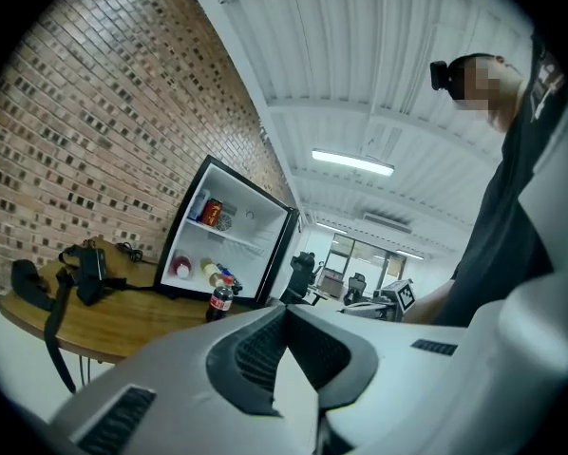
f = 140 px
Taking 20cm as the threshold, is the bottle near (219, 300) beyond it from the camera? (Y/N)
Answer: Y.
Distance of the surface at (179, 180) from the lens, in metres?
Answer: 1.094m.
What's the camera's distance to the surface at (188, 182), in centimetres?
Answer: 119.6cm.
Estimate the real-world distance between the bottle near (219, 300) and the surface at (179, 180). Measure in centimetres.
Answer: 123.8cm.
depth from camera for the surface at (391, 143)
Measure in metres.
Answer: 1.752m.
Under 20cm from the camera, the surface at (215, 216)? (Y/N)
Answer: N.
